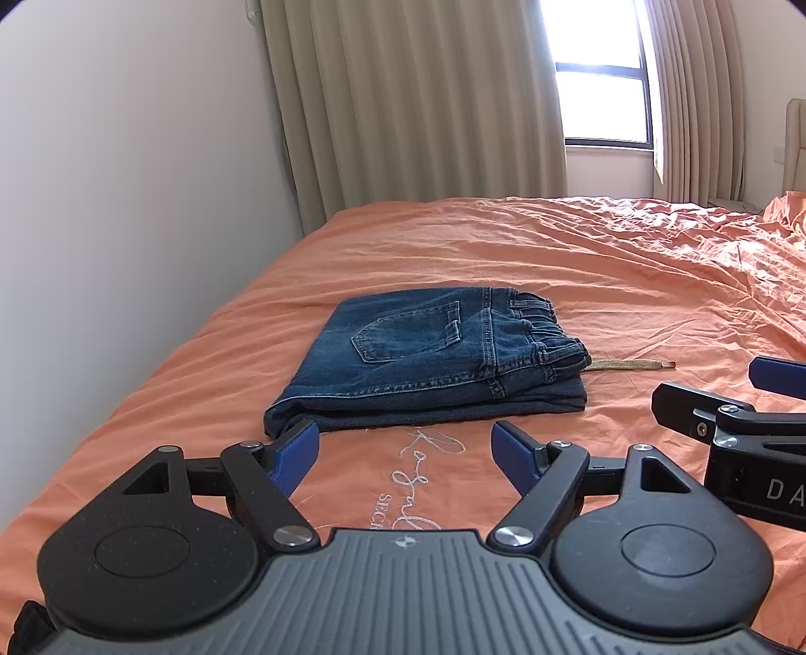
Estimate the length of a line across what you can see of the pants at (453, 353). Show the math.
Real size ≈ 34.5 cm
Opposite edges: (298, 367), (582, 342)
Size in pixels = √((582 - 298)² + (367 - 342)²) = 285 px
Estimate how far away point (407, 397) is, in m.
0.377
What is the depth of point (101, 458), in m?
0.328
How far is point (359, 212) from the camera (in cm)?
119.7
